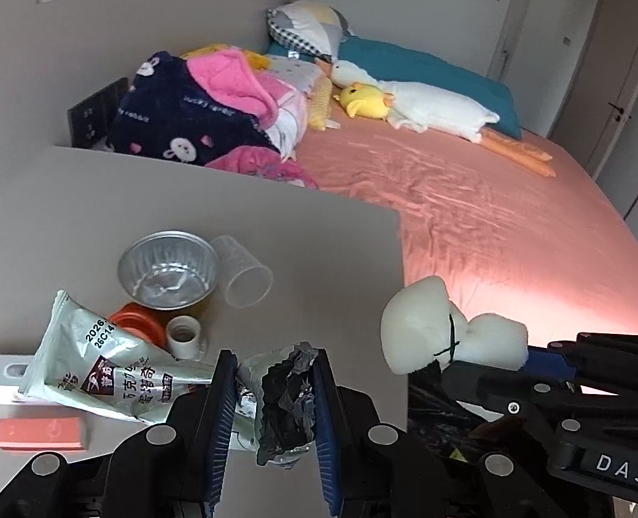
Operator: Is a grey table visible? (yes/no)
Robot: Yes
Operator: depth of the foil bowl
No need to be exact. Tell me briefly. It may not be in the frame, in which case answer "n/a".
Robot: That's 314 mm.
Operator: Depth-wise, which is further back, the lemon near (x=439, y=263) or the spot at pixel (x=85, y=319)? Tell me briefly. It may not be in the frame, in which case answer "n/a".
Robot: n/a
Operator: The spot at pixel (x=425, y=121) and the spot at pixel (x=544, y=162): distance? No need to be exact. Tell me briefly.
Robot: Roughly 612 mm in a straight line.
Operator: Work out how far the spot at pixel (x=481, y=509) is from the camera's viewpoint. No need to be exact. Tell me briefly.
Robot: Its depth is about 60 mm.
